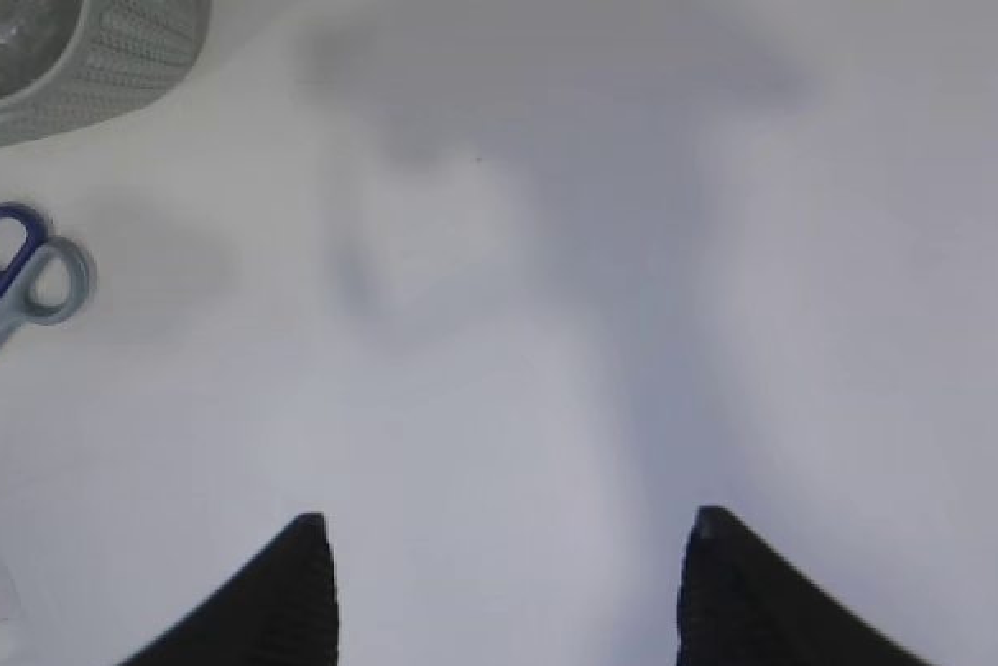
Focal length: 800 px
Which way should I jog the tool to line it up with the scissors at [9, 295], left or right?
left
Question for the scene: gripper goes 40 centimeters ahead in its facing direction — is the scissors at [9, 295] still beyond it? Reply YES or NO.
NO
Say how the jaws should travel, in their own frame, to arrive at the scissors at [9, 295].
left 19.5 centimeters, down 3.7 centimeters and forward 21.6 centimeters
